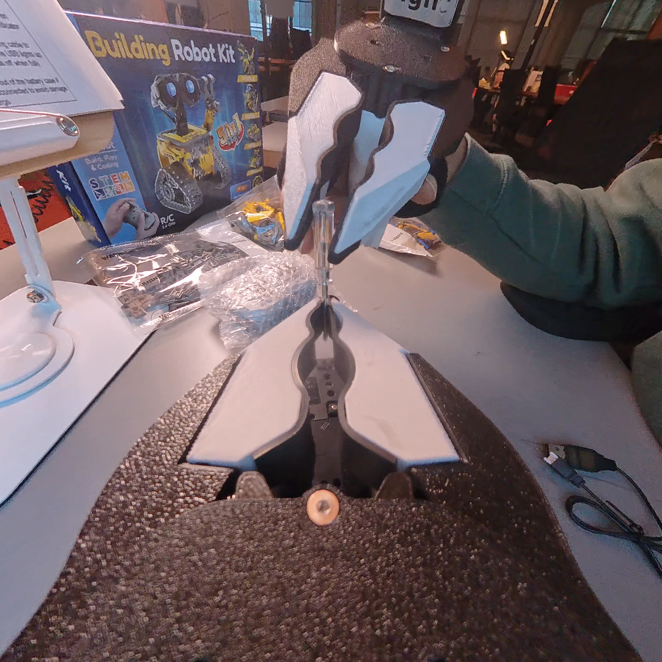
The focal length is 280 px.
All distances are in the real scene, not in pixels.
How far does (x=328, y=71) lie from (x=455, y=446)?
181 millimetres

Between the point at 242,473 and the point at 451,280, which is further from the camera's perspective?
the point at 451,280

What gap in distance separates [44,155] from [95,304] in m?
0.151

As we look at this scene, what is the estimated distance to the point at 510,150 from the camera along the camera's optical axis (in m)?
3.988

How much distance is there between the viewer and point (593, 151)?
93.5 centimetres

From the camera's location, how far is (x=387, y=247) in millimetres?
422

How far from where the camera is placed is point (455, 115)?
0.139 meters

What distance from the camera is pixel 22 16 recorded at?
0.597 feet

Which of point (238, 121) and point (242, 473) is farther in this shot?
point (238, 121)

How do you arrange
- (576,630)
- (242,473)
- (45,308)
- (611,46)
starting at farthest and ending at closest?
(611,46), (45,308), (242,473), (576,630)

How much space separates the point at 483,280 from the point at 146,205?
1.589ft

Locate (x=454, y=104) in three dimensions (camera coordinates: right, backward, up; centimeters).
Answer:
(6.3, -14.2, 11.5)

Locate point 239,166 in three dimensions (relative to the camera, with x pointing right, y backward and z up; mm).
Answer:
(-161, -495, 290)

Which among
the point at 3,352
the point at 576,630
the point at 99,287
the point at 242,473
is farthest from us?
the point at 99,287

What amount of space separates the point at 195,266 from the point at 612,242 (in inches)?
17.40

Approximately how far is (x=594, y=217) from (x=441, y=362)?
20.1cm

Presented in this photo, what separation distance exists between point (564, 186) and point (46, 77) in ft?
1.433

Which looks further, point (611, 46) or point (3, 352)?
point (611, 46)

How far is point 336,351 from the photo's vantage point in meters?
0.122

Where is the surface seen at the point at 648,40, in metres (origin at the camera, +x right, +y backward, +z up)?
(0.988, -0.867, 0.902)

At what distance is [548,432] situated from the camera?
0.771 feet

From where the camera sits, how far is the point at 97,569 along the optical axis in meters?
0.047

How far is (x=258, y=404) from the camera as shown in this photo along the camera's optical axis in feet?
0.256
